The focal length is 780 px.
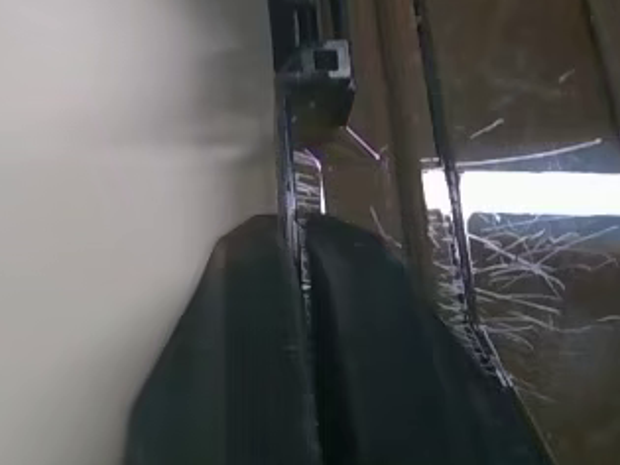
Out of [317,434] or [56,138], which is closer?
[317,434]

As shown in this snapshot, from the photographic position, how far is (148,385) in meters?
0.069

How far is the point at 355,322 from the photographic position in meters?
0.071

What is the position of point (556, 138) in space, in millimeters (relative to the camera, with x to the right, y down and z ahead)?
(34, -13, 111)

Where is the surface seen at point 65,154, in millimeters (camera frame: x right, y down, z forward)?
(-35, -11, 107)

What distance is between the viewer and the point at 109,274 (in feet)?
0.333

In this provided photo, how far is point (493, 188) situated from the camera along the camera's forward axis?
108mm

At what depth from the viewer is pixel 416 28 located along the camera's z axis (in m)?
0.114

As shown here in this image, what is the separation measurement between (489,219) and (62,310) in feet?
0.188

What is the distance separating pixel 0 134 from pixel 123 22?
0.084ft

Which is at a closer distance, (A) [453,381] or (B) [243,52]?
(A) [453,381]

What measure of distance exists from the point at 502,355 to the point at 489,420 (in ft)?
0.126

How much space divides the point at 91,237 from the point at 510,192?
0.057 metres

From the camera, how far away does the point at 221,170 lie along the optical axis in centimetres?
10.8

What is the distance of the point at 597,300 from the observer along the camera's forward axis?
10.4 cm

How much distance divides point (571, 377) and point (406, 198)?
1.17 inches

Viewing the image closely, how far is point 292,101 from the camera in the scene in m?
0.101

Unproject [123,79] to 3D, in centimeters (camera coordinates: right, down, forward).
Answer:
(-2.8, -2.3, 11.2)

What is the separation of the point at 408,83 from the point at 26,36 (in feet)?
0.189

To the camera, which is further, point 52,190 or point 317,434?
point 52,190

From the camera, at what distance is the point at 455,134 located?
11.0cm
